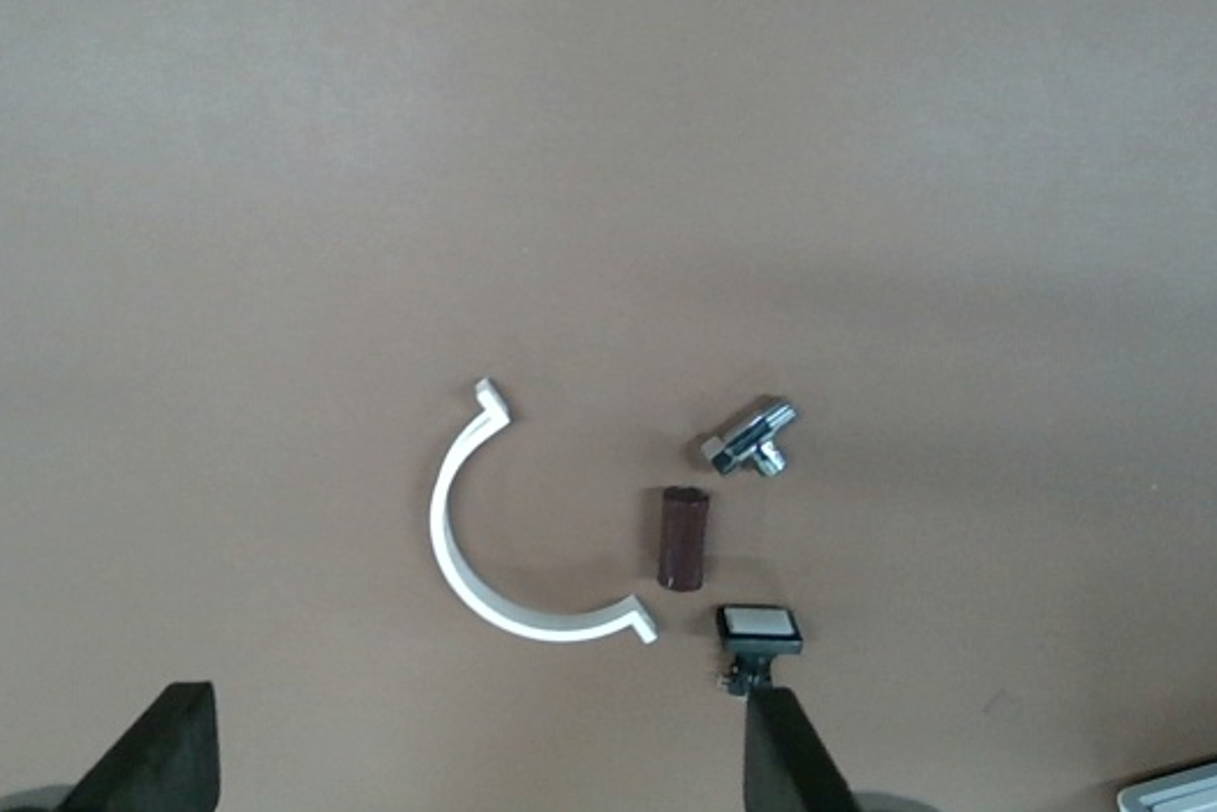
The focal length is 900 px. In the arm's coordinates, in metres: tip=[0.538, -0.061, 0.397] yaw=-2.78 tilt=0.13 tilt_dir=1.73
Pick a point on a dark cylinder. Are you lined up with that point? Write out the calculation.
Dark cylinder: at (686, 505)
Spot straight below the gripper: (536, 362)
Offset right in the picture ≈ 0.090 m
Offset up in the picture ≈ -0.087 m
Picture right, in the arm's axes = (cos(yaw), sin(yaw)) = (cos(-2.78), sin(-2.78)) = (-0.935, -0.354)
Picture up, in the arm's axes = (-sin(yaw), cos(yaw)) = (0.354, -0.935)
Move = offset right * picture right + offset up * picture up = 0.090 * (-0.935, -0.354) + (-0.087) * (0.354, -0.935) = (-0.115, 0.049) m
Goal = tip + move = (0.538, -0.061) + (-0.115, 0.049) = (0.423, -0.012) m
Distance to move = sqrt((-0.115)^2 + 0.049^2) = 0.125 m
Lined up (within 0.02 m)? 0.125 >= 0.02, so no
